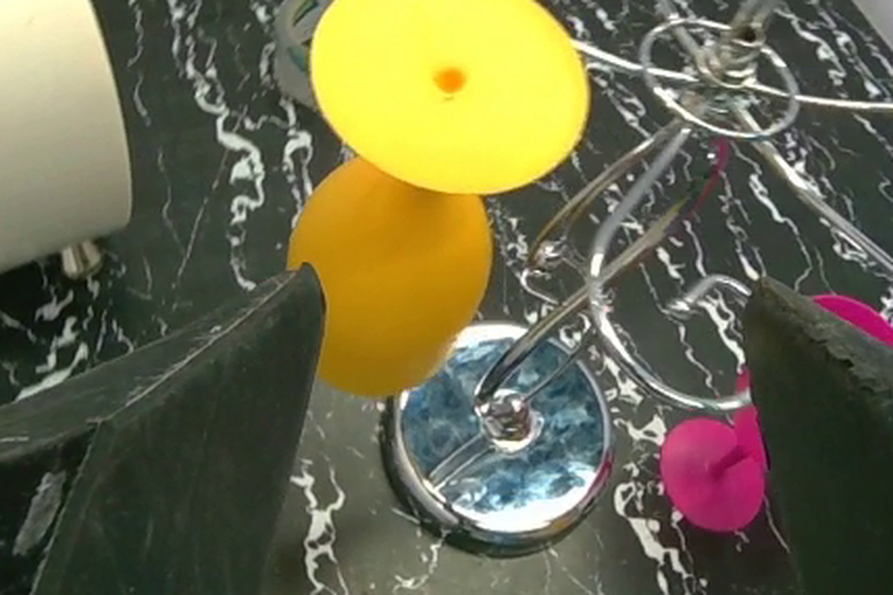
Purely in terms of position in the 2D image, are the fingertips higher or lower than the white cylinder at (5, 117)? The fingertips are lower in the 2D image.
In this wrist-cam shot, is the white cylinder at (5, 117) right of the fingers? no
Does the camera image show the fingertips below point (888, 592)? No.
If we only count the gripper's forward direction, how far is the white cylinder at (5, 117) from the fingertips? Looks like 16.1 cm.
